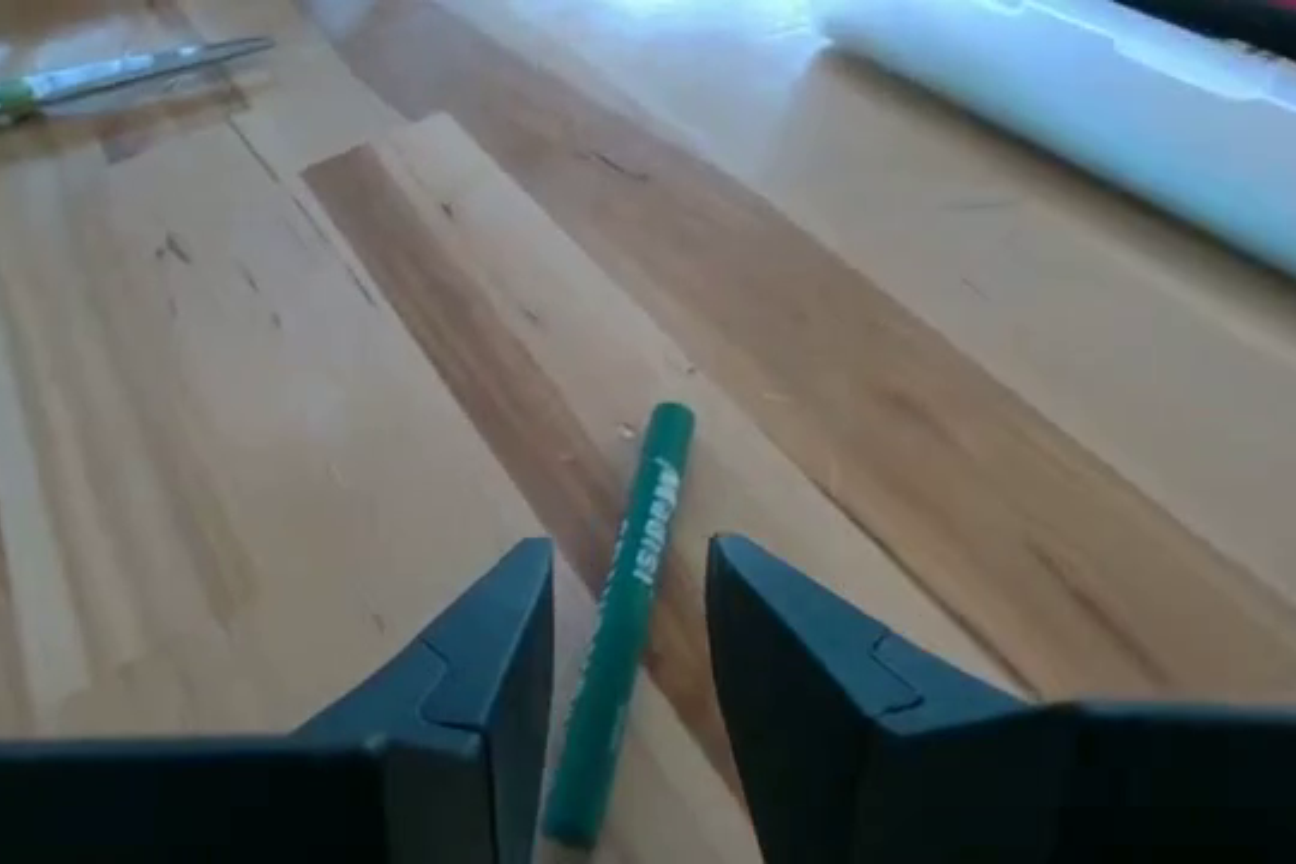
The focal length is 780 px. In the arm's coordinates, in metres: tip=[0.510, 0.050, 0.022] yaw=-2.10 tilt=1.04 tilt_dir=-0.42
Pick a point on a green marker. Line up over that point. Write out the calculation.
Green marker: at (625, 598)
Going straight down, the gripper lands at: (639, 620)
Error right in the picture: about -0.001 m
Error up in the picture: about 0.004 m
Picture right, in the arm's axes = (cos(yaw), sin(yaw)) = (cos(-2.10), sin(-2.10)) = (-0.505, -0.863)
Picture up, in the arm's axes = (-sin(yaw), cos(yaw)) = (0.863, -0.505)
Move = error right * picture right + error up * picture up = -0.001 * (-0.505, -0.863) + 0.004 * (0.863, -0.505) = (0.004, -0.001) m
New position = tip + move = (0.510, 0.050) + (0.004, -0.001) = (0.514, 0.049) m
Distance to move = sqrt(0.004^2 + (-0.001)^2) = 0.004 m
Lined up before moving (within 0.02 m)? 0.004 < 0.02, so yes
